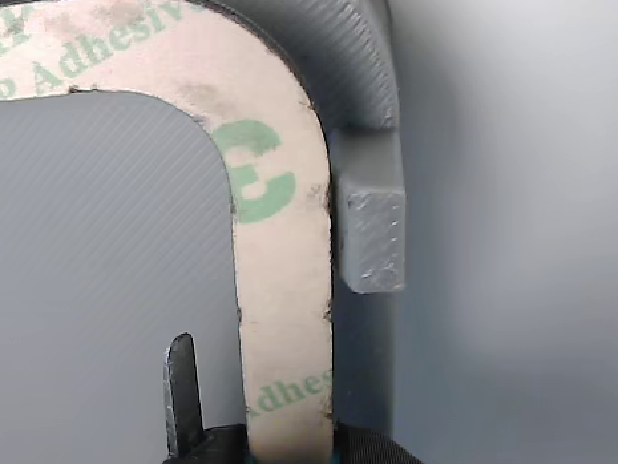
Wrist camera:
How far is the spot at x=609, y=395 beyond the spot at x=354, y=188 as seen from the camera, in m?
0.093 meters

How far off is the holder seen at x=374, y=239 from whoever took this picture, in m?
0.099 meters

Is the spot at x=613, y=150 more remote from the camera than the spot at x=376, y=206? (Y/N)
Y

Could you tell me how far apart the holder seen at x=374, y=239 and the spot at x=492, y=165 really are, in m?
0.077 meters

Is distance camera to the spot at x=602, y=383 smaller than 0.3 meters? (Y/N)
Y

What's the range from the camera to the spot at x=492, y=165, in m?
0.170 meters

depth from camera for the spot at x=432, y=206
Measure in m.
0.174 meters

